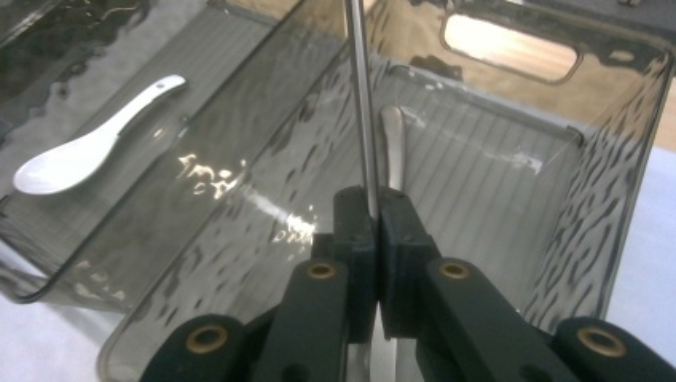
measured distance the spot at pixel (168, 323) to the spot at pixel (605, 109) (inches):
10.9
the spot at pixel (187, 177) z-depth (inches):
7.4
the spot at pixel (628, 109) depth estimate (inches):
7.6
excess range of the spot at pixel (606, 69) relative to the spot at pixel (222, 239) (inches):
1.4
